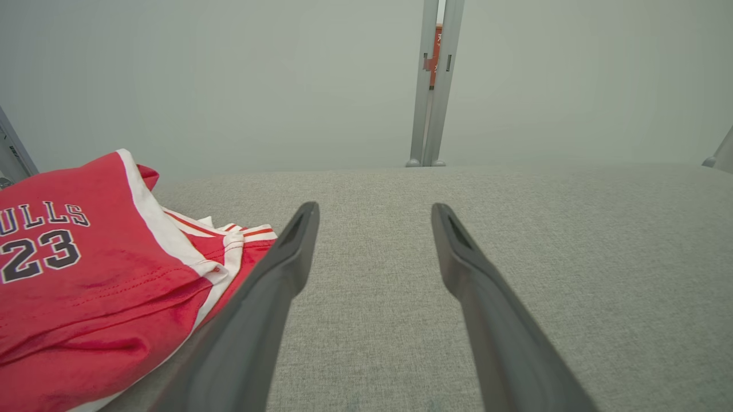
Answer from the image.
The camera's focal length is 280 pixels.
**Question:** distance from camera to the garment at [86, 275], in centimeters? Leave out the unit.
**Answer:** 16.8

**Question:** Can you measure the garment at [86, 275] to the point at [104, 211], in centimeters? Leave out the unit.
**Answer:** 6.2

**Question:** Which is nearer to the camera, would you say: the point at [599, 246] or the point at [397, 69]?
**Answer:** point at [599, 246]

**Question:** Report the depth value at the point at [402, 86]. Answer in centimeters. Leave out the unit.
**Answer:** 66.4

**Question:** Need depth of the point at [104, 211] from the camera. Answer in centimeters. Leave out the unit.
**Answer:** 20.9

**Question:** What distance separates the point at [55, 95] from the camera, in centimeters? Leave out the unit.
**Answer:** 60.2

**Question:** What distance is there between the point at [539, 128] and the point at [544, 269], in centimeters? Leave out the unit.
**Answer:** 61.8

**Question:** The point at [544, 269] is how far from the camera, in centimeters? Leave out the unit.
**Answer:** 25.2

